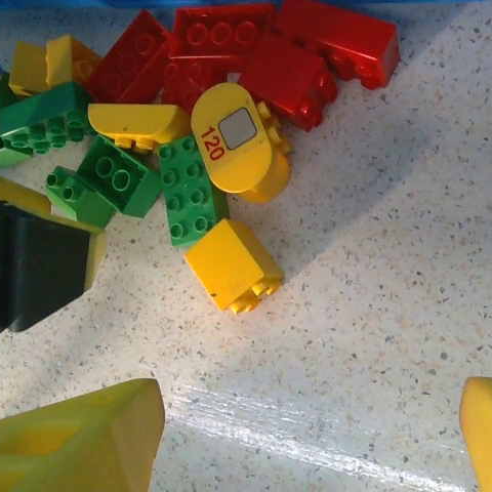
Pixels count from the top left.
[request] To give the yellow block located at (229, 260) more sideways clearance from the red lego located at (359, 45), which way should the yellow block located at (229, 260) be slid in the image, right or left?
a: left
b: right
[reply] a
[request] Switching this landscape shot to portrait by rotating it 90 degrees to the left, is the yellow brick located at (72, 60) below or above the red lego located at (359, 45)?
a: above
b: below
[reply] b
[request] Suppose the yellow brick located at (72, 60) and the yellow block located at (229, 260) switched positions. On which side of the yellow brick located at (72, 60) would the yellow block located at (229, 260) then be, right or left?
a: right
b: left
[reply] b
